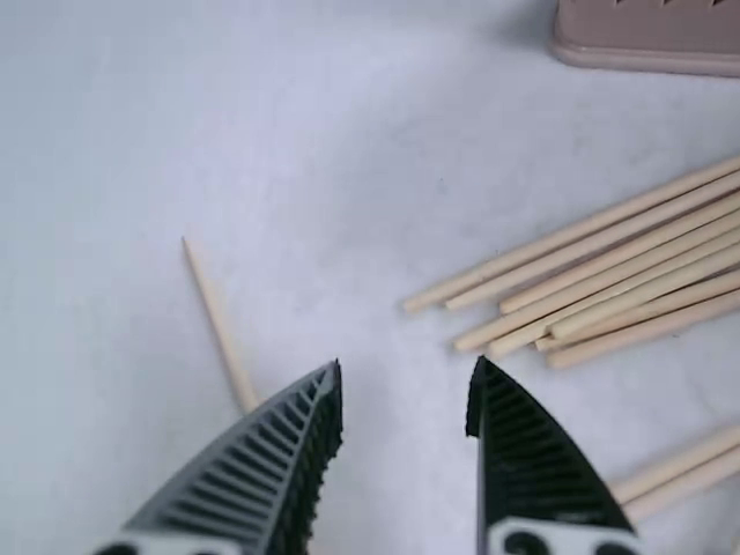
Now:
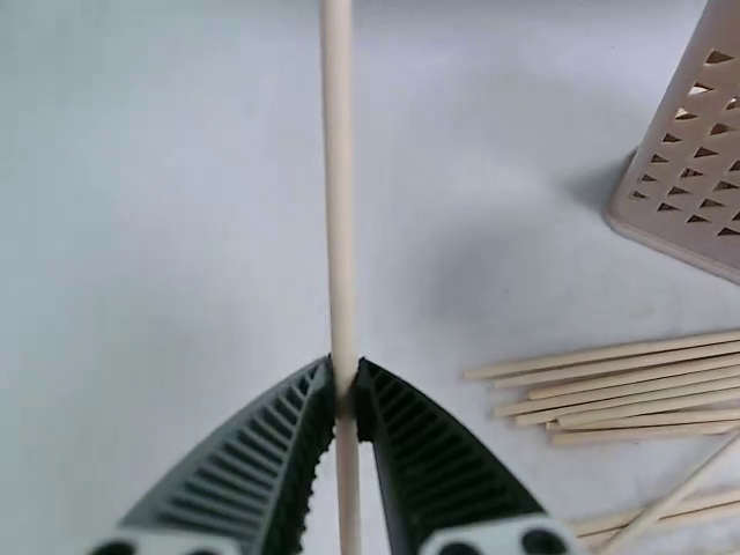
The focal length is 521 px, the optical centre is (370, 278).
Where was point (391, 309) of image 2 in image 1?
[292, 247]
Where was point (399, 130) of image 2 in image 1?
[266, 27]
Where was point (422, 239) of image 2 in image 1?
[318, 148]
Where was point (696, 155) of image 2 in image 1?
out of view
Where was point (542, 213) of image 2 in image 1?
[468, 70]
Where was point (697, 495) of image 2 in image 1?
out of view
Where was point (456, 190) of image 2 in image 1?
[350, 76]
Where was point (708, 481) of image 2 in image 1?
out of view
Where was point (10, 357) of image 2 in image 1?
out of view
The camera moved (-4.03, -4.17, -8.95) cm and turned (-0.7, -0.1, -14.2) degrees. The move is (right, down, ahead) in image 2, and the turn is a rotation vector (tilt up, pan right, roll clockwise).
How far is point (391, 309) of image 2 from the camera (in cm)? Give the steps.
In image 1: (292, 247)
Lens distortion: small
With the camera's turn undone = (292, 247) rotated by (0.7, 0.1, 14.2) degrees = (304, 223)
Disparity in x = 304 - 391 = -87 px
Pixels from centre = 304 - 370 = -66 px
Depth = (focal length * move right - pixels from centre * move ahead) / disparity = (521 * (-4.03) - (-66) * (-8.95)) / (-87) = (-2099.63 - 590.7) / (-87) = -2690.33 / (-87) = 30.9 cm
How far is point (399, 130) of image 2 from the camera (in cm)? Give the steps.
In image 1: (266, 27)
Lens distortion: small
With the camera's turn undone = (266, 27) rotated by (0.7, 0.1, 14.2) degrees = (332, 1)
Disparity in y = 1 - 130 = -129 px
Pixels from centre = 1 - 278 = -277 px
Depth = (focal length * move down - pixels from centre * move ahead) / disparity = (521 * (-4.17) - (-277) * (-8.95)) / (-129) = (-2172.57 - 2479.15) / (-129) = -4651.72 / (-129) = 36.1 cm
